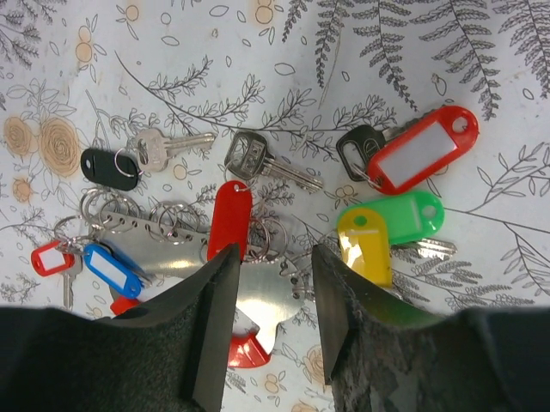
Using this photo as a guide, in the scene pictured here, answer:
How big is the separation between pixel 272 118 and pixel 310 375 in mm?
145

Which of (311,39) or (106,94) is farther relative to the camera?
(106,94)

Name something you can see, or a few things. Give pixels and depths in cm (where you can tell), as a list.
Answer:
- red tag [231, 218]: 16.8 cm
- keyring [258, 296]

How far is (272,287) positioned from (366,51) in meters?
0.127

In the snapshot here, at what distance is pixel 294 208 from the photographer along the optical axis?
173mm

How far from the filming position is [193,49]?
6.82 inches

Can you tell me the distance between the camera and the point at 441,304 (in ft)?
0.518

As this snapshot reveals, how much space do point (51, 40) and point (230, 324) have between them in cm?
20.7

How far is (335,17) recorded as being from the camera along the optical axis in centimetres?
14.7

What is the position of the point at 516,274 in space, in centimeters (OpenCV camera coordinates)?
(10.3, 2.8, 14.4)

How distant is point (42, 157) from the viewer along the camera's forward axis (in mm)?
230

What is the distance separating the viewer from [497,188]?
5.50 inches

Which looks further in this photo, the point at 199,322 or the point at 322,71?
the point at 322,71

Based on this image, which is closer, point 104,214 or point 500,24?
point 500,24

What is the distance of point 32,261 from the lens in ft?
0.828

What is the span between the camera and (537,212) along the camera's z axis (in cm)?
13.6

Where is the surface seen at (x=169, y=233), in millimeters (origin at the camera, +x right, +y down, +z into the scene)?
(-66, 15, 203)

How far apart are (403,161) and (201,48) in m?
0.115
